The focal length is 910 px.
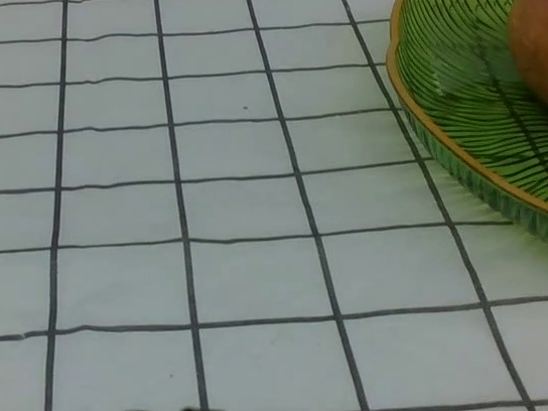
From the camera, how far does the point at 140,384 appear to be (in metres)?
0.277

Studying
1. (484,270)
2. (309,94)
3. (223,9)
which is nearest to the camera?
(484,270)

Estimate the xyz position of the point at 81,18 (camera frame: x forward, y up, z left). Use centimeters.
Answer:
(45.2, 9.4, 9.6)

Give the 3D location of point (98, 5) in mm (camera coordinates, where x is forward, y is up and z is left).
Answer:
(463, 102, 89)

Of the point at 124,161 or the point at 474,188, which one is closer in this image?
the point at 474,188

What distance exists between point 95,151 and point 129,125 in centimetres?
2.2

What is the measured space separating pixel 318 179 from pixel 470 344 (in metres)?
0.094

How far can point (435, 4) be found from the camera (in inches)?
16.29

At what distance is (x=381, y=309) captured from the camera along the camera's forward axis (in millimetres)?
308

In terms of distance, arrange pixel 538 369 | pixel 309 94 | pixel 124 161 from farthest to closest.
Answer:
pixel 309 94
pixel 124 161
pixel 538 369

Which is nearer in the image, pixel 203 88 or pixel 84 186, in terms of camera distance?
pixel 84 186

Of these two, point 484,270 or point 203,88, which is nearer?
point 484,270

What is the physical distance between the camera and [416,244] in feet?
1.096

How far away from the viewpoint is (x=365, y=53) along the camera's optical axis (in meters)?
0.434

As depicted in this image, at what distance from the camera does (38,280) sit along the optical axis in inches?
12.17

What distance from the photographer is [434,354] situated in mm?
294

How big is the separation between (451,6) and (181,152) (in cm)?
14.1

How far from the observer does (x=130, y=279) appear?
12.28 inches

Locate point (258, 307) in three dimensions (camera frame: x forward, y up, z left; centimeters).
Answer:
(30.5, -3.4, 0.5)

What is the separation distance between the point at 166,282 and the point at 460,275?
0.331 ft

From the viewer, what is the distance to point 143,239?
1.079ft

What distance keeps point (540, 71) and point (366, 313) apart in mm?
130

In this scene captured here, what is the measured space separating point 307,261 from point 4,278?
0.350 ft
